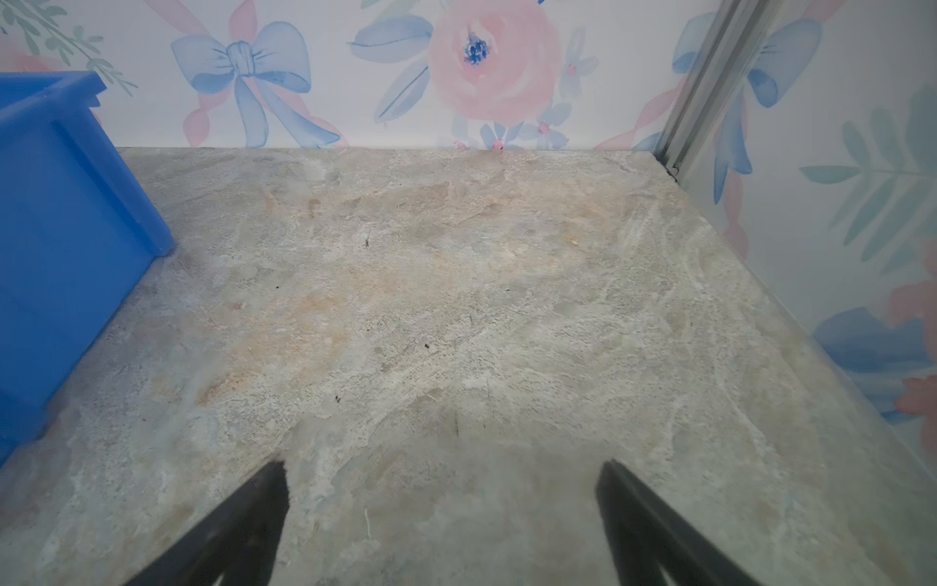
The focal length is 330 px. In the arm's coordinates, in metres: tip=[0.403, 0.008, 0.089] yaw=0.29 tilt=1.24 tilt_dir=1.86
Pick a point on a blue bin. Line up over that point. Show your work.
Blue bin: at (83, 226)
Going straight down, the gripper lands at: (443, 534)
Gap right in the image ≈ -0.226 m
Gap up in the image ≈ 0.142 m
Image right, in the arm's axes = (cos(yaw), sin(yaw)) = (cos(0.29), sin(0.29)) = (0.958, 0.286)
Image up, in the arm's axes = (-sin(yaw), cos(yaw)) = (-0.286, 0.958)
Move = gap right · image right + gap up · image up = -0.226 · (0.958, 0.286) + 0.142 · (-0.286, 0.958) = (-0.257, 0.071) m
Goal = tip + move = (0.403, 0.008) + (-0.257, 0.071) = (0.146, 0.079) m
Length of the move = √((-0.257)² + 0.071²) = 0.267 m
Lined up already (within 0.02 m)? 0.267 ≥ 0.02, so no
